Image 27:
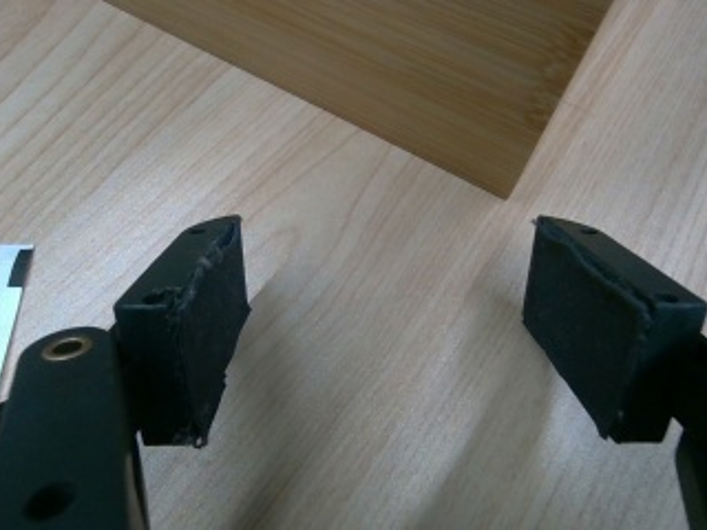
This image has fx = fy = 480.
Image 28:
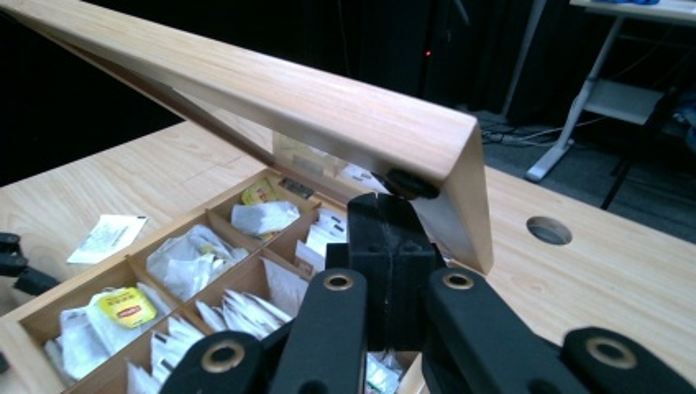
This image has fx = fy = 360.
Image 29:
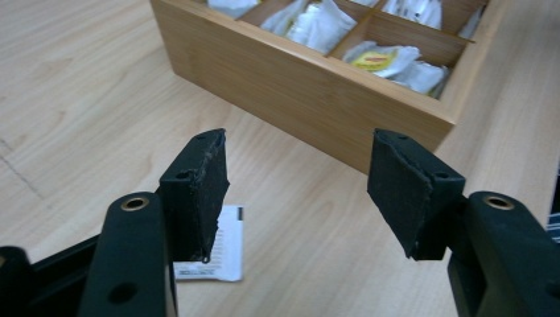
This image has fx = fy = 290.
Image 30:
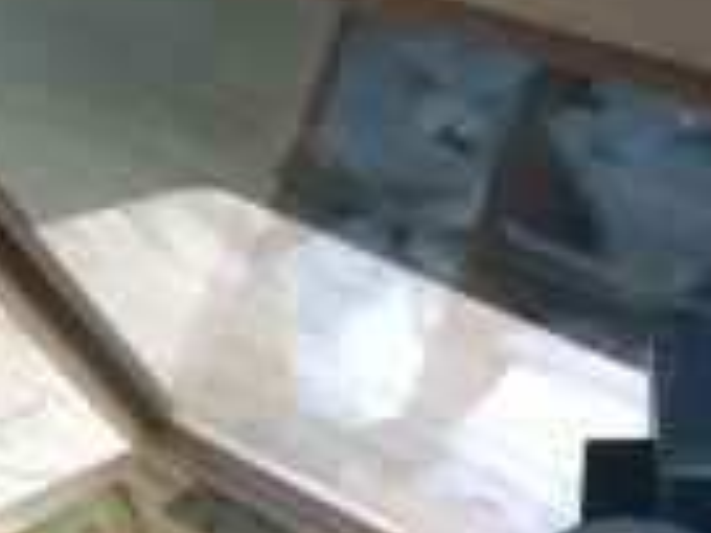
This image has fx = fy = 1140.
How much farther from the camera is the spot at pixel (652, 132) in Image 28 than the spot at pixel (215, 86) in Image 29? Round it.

96 cm

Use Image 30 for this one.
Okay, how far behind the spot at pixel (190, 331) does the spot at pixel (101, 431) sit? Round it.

around 22 cm

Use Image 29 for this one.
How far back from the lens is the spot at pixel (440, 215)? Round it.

around 7 cm

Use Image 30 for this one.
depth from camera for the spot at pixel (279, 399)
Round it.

around 28 cm

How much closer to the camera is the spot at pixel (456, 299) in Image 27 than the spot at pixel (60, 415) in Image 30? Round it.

40 cm

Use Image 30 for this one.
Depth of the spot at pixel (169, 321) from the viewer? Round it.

around 28 cm

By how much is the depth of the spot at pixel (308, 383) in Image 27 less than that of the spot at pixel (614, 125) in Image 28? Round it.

172 cm

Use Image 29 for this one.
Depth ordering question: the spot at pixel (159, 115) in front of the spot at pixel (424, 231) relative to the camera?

no

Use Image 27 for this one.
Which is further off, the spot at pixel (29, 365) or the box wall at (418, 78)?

the box wall at (418, 78)

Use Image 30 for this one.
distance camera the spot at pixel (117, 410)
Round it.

around 34 cm

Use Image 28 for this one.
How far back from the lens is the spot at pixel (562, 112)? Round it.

around 198 cm

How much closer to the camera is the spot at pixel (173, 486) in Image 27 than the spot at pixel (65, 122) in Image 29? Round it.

15 cm

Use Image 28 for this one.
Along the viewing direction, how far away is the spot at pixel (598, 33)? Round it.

around 165 cm

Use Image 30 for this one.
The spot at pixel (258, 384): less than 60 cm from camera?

yes

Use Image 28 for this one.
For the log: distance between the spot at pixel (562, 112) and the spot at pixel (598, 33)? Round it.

around 44 cm

